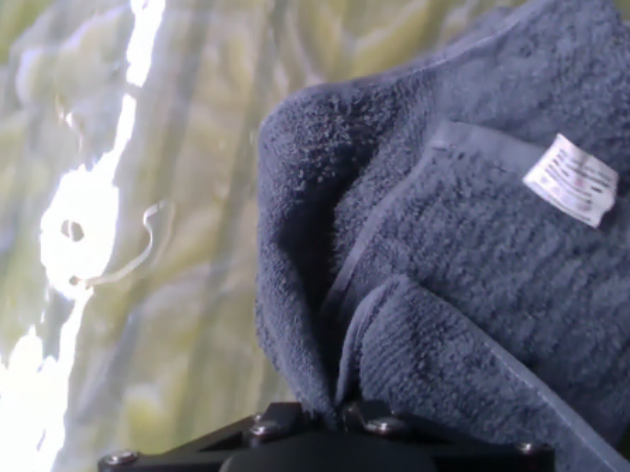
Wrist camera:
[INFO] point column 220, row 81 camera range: 32 cm.
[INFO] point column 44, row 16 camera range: 33 cm.
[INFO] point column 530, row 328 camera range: 21 cm.
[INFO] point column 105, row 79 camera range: 33 cm.
